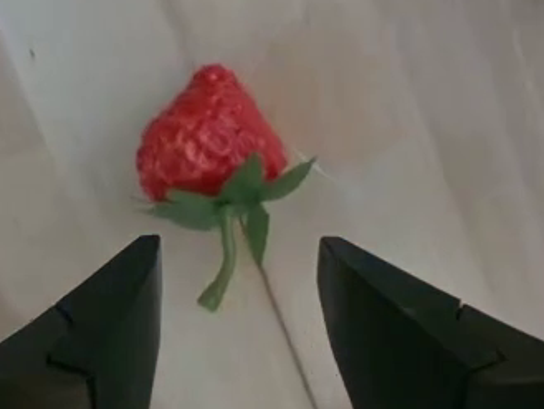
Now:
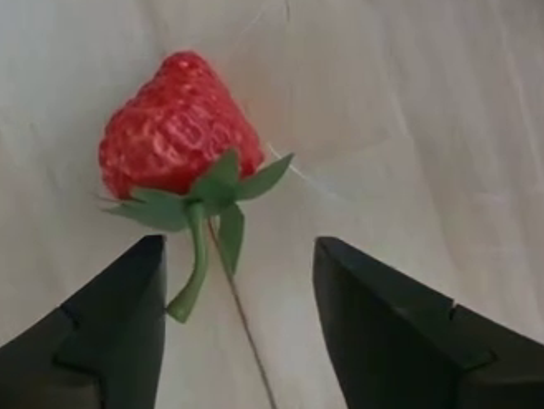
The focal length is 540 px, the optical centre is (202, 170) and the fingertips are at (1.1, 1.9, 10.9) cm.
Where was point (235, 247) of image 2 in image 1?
[261, 243]
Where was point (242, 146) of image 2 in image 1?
[265, 152]
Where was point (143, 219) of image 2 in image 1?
[176, 219]
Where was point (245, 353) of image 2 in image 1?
[277, 339]
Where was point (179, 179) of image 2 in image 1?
[209, 182]
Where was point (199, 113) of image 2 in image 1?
[226, 122]
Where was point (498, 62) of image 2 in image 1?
[510, 62]
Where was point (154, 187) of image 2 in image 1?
[187, 190]
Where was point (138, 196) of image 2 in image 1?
[172, 198]
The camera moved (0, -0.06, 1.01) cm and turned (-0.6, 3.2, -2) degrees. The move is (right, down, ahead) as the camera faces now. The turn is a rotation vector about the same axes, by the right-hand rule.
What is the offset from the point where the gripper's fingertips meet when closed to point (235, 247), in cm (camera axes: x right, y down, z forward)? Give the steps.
In image 1: (261, 243)
Lens distortion: small
With the camera's turn undone = (261, 243) rotated by (0.6, -3.2, 2) degrees = (228, 238)
Disparity in y = 238 - 247 = -9 px, too small to triangulate
Depth by eye: about 11.8 cm
Right of the camera = (x - centre x) * depth / focal length = (235 - 202) * 11.8 / 540 = 0.7 cm
Down from the camera = (y - centre y) * depth / focal length = (247 - 170) * 11.8 / 540 = 1.7 cm
Offset = (right, down, depth) - fingertips = (0.7, 1.7, 11.8) - (1.1, 1.9, 10.9) = (-0.4, -0.2, 0.9) cm
Would closing now pinch that exact spot? maybe
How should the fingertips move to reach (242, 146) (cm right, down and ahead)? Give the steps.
In image 1: (265, 152)
Lens distortion: small
With the camera's turn undone = (265, 152) rotated by (0.6, -3.2, 2) degrees = (235, 148)
Disparity in x = 235 - 242 = -7 px, too small to triangulate
Depth by eye: about 10.0 cm
Right of the camera = (x - centre x) * depth / focal length = (242 - 202) * 10.0 / 540 = 0.7 cm
Down from the camera = (y - centre y) * depth / focal length = (146 - 170) * 10.0 / 540 = -0.4 cm
Offset = (right, down, depth) - fingertips = (0.7, -0.4, 10.0) - (1.1, 1.9, 10.9) = (-0.4, -2.3, -0.9) cm
Would closing now pinch that exact spot? no
